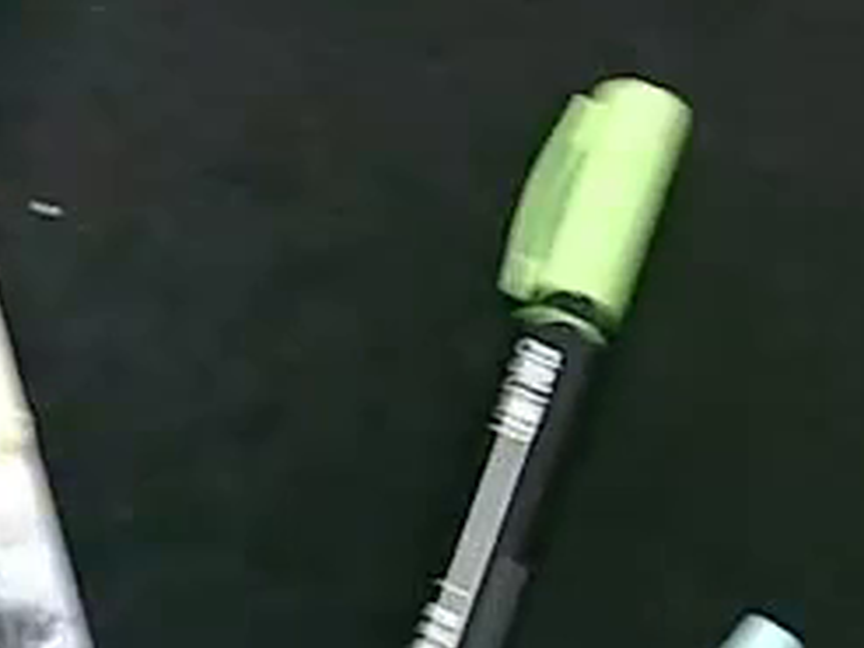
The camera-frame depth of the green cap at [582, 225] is 21.0cm.
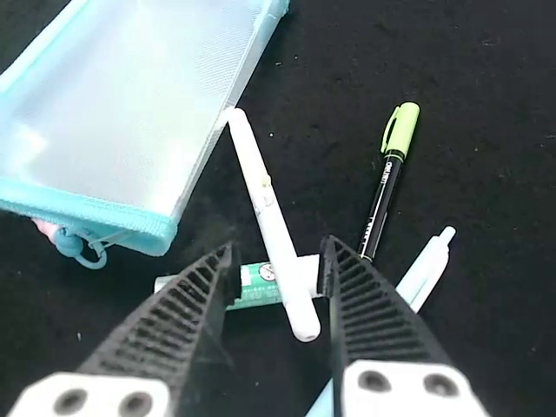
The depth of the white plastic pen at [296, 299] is 15.4cm.
